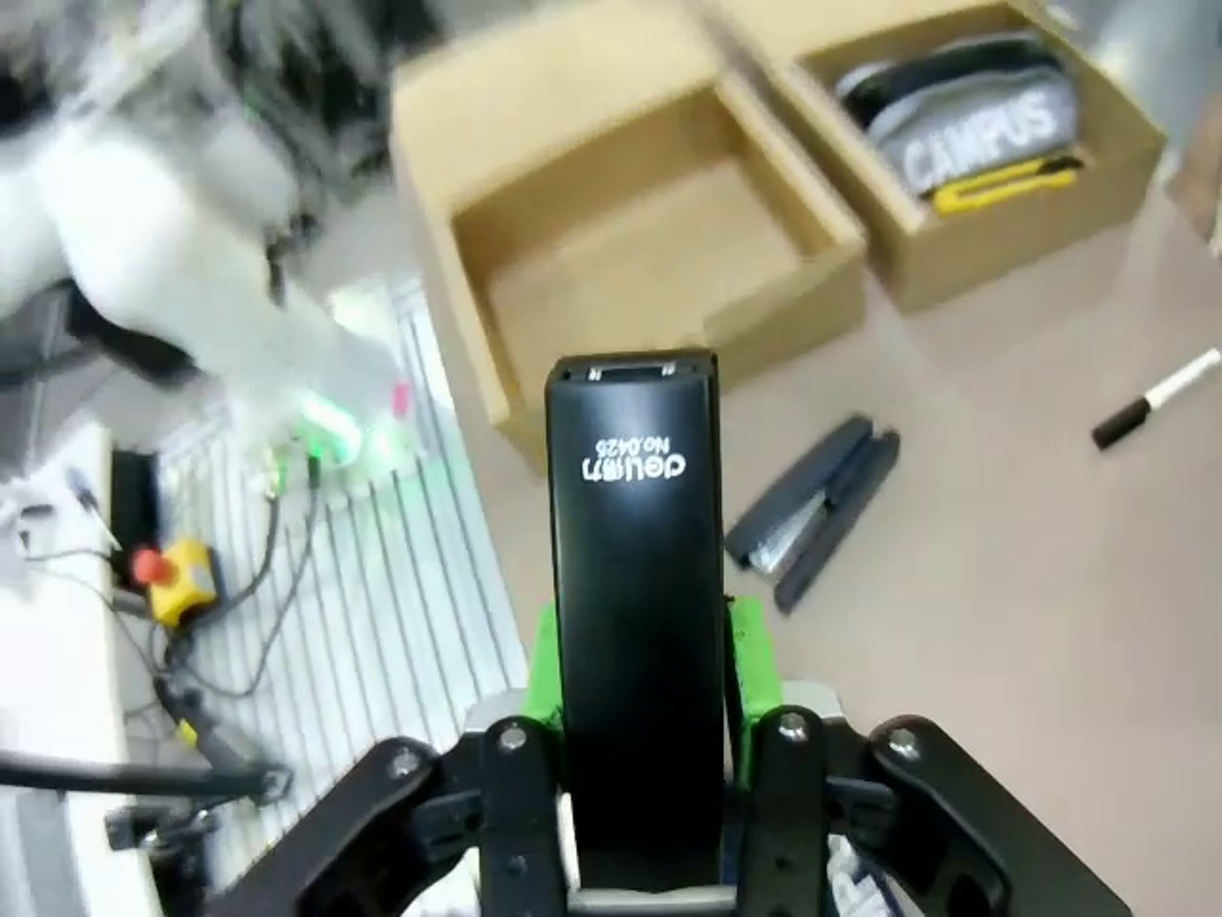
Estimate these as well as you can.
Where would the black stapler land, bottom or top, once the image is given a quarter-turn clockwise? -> Bottom
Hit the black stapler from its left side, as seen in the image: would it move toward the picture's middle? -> No
